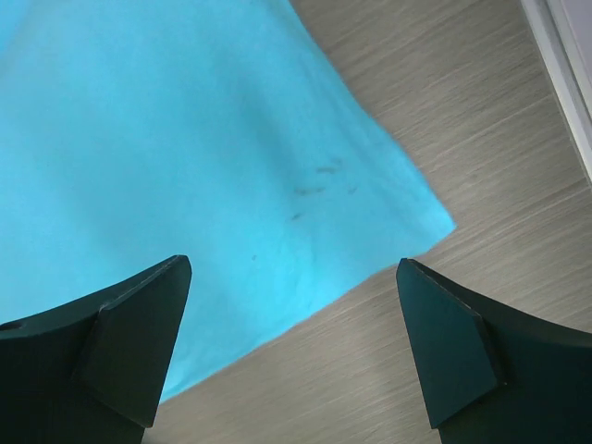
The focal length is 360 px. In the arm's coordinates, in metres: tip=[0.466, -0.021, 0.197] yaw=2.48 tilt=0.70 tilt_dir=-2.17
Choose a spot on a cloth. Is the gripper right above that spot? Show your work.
Cloth: pixel (171, 127)
Spot straight below the gripper: (304, 206)
Error right in the picture ≈ -0.117 m
Error up in the picture ≈ 0.069 m
Picture right, in the arm's axes = (cos(yaw), sin(yaw)) = (cos(2.48), sin(2.48)) = (-0.789, 0.614)
Picture up, in the arm's axes = (-sin(yaw), cos(yaw)) = (-0.614, -0.789)
Move = error right × picture right + error up × picture up = -0.117 × (-0.789, 0.614) + 0.069 × (-0.614, -0.789) = (0.050, -0.126) m
New position = tip + move = (0.466, -0.021) + (0.050, -0.126) = (0.516, -0.147) m
Distance to move = √(0.050² + (-0.126)²) = 0.136 m
Lined up (within 0.02 m)? 0.136 ≥ 0.02, so no
